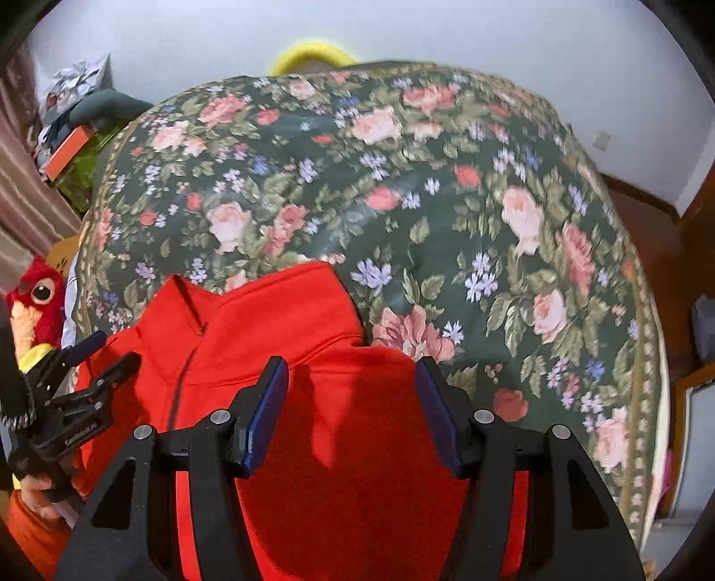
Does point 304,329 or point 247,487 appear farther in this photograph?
point 304,329

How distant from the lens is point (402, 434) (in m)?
0.11

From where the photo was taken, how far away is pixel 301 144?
0.842 ft

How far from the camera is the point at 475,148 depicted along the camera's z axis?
179 mm

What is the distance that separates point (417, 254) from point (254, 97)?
1.008ft

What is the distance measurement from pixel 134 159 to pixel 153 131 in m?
0.05

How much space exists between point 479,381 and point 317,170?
218 mm

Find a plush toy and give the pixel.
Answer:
(38, 300)

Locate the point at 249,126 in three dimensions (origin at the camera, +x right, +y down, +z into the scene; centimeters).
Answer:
(-11.7, -20.0, 26.6)

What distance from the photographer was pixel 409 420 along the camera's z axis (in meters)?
0.12

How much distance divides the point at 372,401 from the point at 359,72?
0.41m

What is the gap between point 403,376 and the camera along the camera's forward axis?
0.13 meters

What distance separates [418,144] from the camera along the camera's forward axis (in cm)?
20.7

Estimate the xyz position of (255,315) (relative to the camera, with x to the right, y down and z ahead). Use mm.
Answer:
(-54, 12, 153)

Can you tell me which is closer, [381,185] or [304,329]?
[304,329]

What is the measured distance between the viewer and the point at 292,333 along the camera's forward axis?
146 mm

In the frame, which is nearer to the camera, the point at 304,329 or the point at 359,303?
the point at 304,329

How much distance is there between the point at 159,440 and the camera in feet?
0.20
